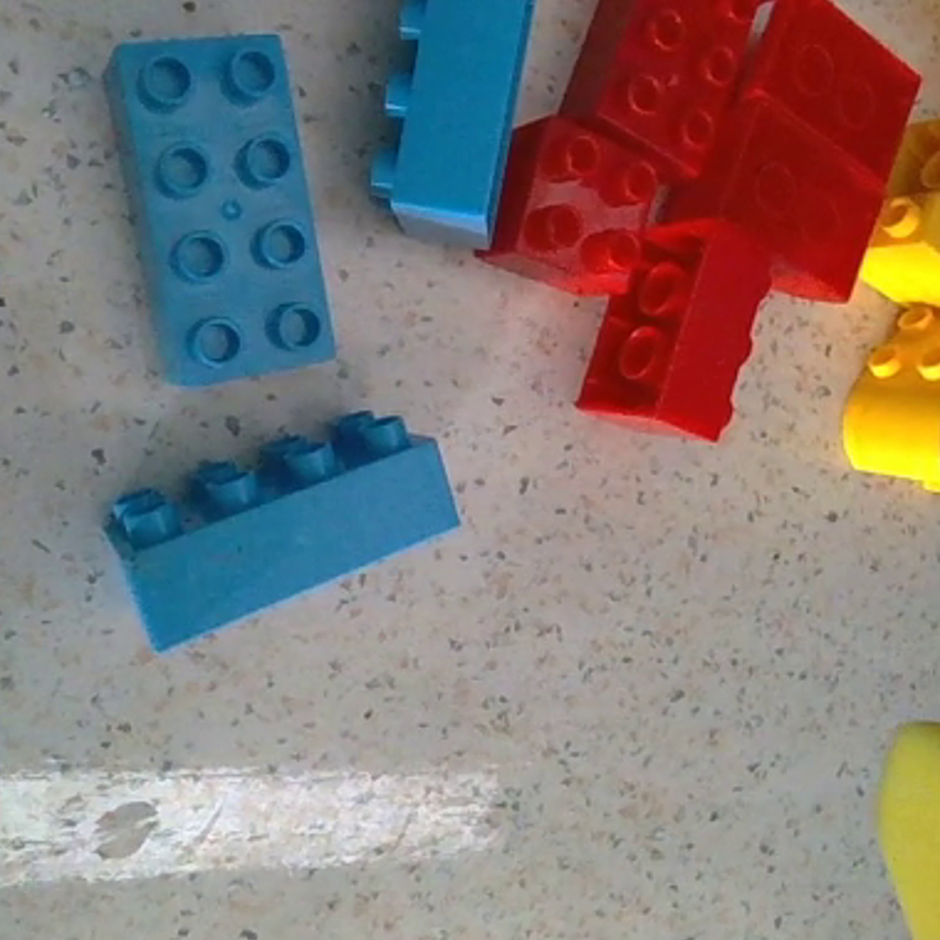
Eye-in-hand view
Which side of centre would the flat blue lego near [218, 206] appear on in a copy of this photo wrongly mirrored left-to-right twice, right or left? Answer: Left.
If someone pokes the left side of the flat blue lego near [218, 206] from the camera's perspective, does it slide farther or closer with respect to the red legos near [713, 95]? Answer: Closer.
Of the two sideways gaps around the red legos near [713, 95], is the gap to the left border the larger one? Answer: Yes.
